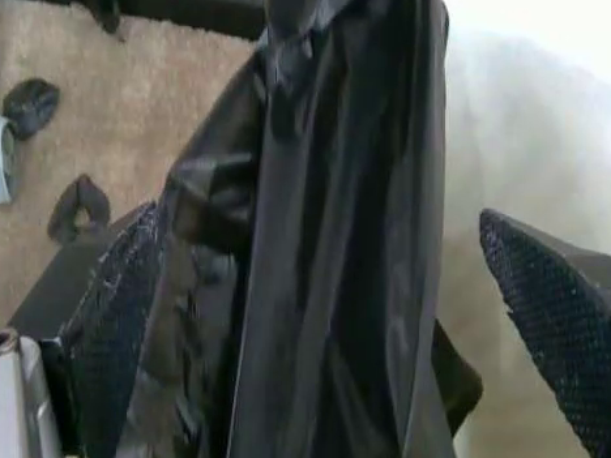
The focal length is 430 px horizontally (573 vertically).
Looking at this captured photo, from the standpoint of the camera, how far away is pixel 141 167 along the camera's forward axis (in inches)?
18.53

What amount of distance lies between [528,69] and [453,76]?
43 mm

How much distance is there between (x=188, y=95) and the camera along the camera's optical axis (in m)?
0.50

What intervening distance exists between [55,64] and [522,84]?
1.658ft

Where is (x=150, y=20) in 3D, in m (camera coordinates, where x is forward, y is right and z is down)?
(0.522, -0.199, -0.201)

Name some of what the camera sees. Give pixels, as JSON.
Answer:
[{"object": "garbage bag", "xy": [325, 240]}]

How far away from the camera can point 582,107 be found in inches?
9.72

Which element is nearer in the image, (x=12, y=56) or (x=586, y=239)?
(x=586, y=239)

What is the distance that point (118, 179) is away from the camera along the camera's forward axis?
0.46 metres

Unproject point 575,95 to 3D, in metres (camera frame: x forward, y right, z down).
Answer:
(0.247, 0.151, -0.056)

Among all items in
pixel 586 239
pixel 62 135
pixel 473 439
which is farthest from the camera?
pixel 62 135

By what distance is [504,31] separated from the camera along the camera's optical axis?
25.5 centimetres

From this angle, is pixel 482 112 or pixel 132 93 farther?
pixel 132 93

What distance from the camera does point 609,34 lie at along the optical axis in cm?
45.9

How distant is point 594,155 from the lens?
0.25 metres

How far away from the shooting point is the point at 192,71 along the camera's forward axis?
509 mm

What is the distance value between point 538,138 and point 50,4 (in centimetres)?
56.4

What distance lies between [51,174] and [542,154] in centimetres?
47.5
